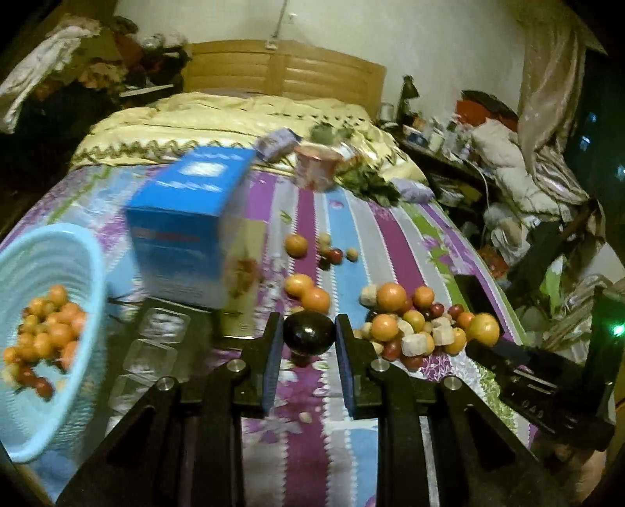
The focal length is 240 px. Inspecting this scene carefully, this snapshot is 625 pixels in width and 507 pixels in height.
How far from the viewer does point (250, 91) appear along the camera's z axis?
1.327 metres

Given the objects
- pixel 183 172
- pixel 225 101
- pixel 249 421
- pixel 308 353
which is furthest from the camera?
pixel 225 101

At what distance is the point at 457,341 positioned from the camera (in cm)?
30.6

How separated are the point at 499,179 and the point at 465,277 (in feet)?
3.815

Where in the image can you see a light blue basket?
(92, 273)

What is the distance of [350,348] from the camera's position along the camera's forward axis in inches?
3.57

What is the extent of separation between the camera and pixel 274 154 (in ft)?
2.168

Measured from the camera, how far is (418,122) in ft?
4.364

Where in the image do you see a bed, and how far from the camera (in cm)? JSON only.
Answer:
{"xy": [391, 234], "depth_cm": 53.7}

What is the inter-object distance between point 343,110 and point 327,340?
1.431m

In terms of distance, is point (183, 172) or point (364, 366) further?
point (183, 172)

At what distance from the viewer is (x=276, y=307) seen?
320 millimetres

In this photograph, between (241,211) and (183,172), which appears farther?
(241,211)

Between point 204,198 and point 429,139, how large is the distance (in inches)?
57.71

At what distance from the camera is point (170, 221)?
5.80 inches

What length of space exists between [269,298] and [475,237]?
5.103 ft

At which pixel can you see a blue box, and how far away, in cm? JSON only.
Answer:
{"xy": [188, 234], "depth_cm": 15.6}

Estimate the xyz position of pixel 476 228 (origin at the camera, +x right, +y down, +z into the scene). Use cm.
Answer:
(108.6, -21.4, 131.4)

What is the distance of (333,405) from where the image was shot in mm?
245

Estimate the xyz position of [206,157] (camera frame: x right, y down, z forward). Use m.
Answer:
(-0.118, -0.115, 0.232)
